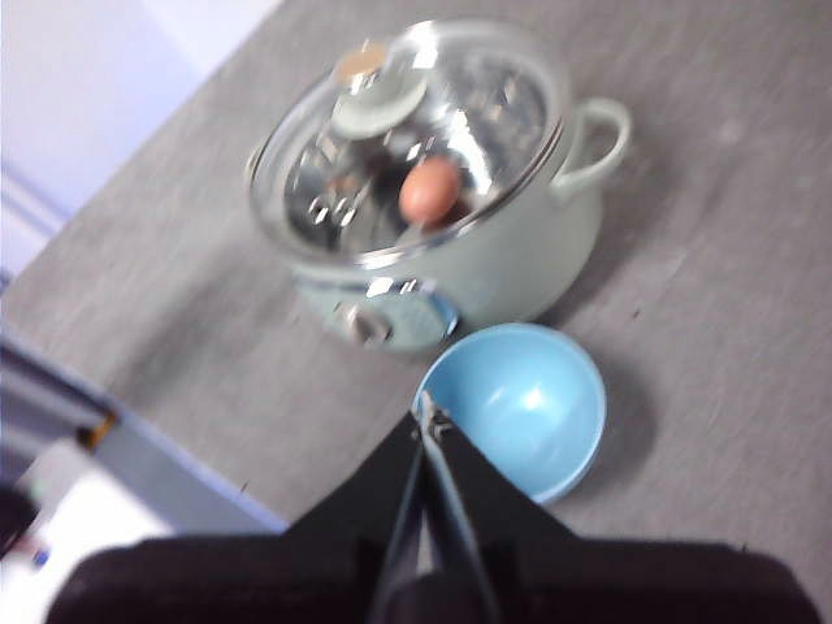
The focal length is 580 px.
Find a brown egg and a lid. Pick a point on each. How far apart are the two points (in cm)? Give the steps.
Brown egg: at (429, 194), depth ≈ 44.7 cm
Lid: at (469, 91), depth ≈ 46.1 cm
Gap across the image ≈ 8.9 cm
Depth gap = 46.1 − 44.7 = 1.4 cm
Straight-line distance = √(gap across the image² + depth gap²) = √(8.9² + 1.4²) = 9.0 cm
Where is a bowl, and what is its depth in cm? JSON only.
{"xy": [515, 384], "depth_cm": 40.4}
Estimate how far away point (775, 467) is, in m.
0.334
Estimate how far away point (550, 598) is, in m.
0.053
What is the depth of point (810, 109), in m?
0.456
